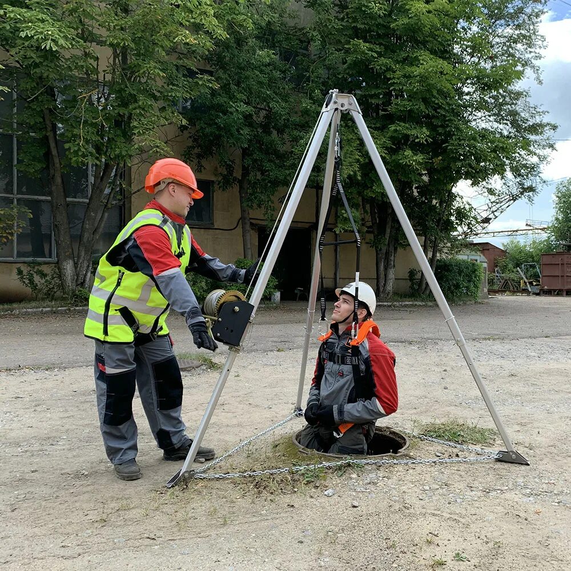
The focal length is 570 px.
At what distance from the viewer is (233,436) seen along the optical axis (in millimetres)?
4734

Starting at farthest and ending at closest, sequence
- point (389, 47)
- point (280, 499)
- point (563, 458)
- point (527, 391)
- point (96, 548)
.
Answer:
1. point (389, 47)
2. point (527, 391)
3. point (563, 458)
4. point (280, 499)
5. point (96, 548)

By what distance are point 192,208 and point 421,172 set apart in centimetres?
708

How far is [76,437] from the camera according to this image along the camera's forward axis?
4730mm

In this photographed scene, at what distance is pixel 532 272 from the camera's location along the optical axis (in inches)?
1515

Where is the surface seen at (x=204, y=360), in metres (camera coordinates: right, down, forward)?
(-1.10, 1.02, 7.84)

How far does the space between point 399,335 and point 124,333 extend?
824 cm

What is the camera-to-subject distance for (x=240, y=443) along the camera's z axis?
4469 mm

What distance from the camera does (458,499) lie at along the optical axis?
3363 mm

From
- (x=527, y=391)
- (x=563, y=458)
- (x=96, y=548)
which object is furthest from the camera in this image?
(x=527, y=391)

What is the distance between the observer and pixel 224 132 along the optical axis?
15172 millimetres

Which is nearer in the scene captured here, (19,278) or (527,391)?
(527,391)

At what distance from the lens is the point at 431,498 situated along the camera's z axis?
337 cm

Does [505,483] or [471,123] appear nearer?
[505,483]

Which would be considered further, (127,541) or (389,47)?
(389,47)

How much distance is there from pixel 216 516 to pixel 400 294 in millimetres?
18968

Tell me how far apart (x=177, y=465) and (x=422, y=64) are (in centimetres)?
1406

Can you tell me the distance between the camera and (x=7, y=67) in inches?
500

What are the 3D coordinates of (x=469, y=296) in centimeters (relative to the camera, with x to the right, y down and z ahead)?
(724, 44, 2269)

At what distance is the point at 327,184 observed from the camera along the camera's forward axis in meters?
4.34

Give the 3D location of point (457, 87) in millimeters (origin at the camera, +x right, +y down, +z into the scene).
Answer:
(5241, -6061, 17562)

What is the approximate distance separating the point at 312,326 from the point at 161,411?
1.39 meters

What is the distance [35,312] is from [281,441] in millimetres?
10466
